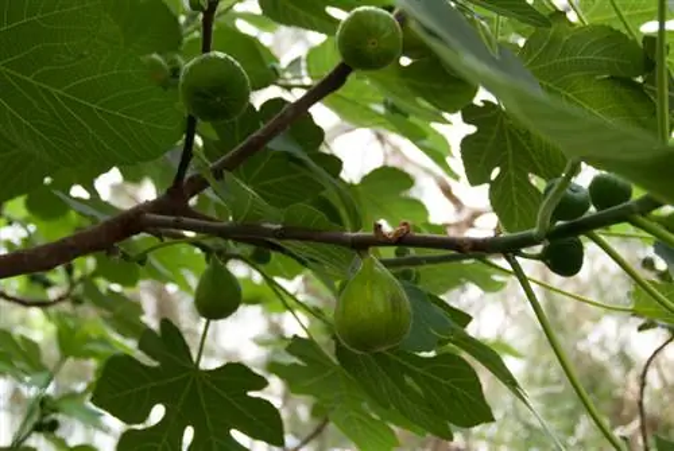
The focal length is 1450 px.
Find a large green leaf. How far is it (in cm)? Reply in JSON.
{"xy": [422, 388], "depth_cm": 92.4}
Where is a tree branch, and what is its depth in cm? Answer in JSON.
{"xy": [406, 241], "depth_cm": 74.6}
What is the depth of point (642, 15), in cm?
97.3
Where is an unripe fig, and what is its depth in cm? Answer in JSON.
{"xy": [372, 310], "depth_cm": 74.6}
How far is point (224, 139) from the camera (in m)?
0.968
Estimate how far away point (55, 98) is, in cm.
75.5
